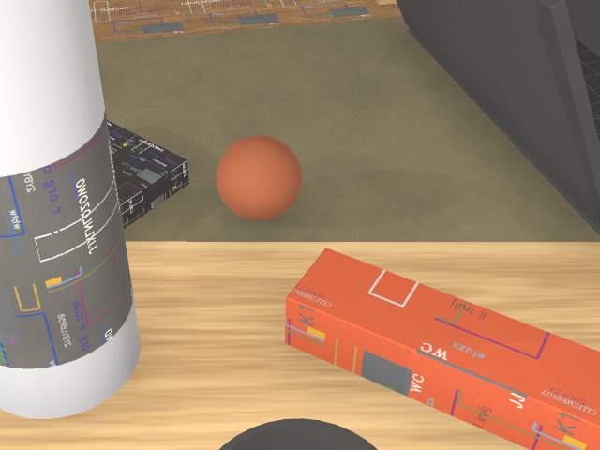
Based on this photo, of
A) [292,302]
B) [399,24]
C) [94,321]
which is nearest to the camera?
[94,321]

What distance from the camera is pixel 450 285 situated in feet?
1.659

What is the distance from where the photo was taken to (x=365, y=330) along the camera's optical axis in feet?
1.397

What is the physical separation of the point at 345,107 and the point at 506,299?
0.756ft

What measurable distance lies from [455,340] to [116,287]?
17.2cm

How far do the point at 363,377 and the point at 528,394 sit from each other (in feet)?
0.301

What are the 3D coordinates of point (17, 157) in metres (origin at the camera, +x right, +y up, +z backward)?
(-0.110, 0.026, -0.322)

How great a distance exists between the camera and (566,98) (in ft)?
1.476

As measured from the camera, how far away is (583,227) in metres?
0.552

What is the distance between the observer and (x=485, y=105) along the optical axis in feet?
2.112

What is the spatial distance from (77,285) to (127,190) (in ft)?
0.544

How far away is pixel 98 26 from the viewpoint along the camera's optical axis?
2.407 meters

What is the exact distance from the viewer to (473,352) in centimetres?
41.5

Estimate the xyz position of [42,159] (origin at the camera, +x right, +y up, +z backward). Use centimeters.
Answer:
(-10.3, 2.6, -32.8)

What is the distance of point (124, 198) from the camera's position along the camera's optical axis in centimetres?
52.8

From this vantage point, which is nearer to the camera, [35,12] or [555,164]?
[35,12]

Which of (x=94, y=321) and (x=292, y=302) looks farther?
(x=292, y=302)

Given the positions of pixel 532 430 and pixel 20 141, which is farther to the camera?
pixel 532 430

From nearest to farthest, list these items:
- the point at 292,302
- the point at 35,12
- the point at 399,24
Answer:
the point at 35,12 → the point at 292,302 → the point at 399,24

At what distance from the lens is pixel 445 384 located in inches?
16.48

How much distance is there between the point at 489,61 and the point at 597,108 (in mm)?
136

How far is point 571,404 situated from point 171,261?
0.826ft

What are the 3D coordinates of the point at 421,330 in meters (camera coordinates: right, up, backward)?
(0.063, -0.055, -0.426)
